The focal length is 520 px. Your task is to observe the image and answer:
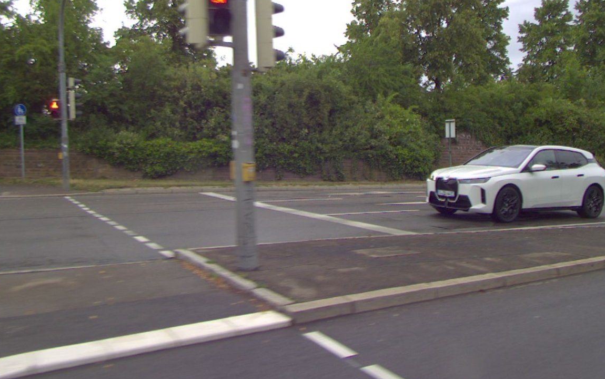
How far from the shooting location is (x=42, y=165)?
65.1ft

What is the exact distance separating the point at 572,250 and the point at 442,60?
27.0 metres

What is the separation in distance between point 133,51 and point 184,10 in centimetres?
1674

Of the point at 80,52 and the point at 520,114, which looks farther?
the point at 520,114

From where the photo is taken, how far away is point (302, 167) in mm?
21955

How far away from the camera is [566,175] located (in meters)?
12.5

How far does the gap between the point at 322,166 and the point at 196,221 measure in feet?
42.8

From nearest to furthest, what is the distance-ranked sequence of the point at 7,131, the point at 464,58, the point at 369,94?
1. the point at 7,131
2. the point at 369,94
3. the point at 464,58

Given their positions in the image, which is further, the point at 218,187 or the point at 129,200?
the point at 218,187

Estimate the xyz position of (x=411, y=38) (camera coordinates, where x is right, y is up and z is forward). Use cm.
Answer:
(642, 856, 3043)

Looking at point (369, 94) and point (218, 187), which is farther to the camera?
point (369, 94)

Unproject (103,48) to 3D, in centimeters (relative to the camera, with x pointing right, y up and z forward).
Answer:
(-896, 608, 2247)

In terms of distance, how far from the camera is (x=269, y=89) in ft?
73.8

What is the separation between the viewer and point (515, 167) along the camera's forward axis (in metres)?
11.8

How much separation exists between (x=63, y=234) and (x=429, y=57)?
25108 mm

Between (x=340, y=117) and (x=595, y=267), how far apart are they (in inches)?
671

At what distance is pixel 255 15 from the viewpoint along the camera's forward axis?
5.74m

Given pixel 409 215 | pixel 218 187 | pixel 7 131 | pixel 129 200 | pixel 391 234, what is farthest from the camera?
pixel 7 131

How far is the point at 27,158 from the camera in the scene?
19.8 m

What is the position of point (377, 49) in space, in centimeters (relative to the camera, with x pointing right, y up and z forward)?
(402, 720, 2766)

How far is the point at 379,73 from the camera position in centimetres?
2545

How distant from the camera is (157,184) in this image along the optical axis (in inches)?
655

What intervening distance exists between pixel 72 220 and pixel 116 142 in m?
11.2
